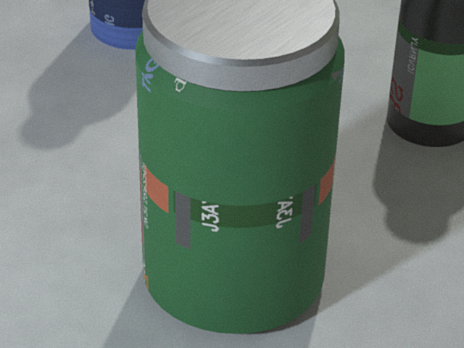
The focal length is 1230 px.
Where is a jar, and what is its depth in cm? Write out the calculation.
Position in the image: (237, 156)
Edge pixels: (139, 167), (334, 167)
Apparent size = 334 − 139 = 195 px
Physical size ≈ 8.2 cm
Depth = focal length × physical size ÷ apparent size = 1230 × 8.2 ÷ 195 = 51.7 cm
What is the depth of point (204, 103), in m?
0.47
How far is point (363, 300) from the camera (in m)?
0.57
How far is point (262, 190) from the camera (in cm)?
49.4
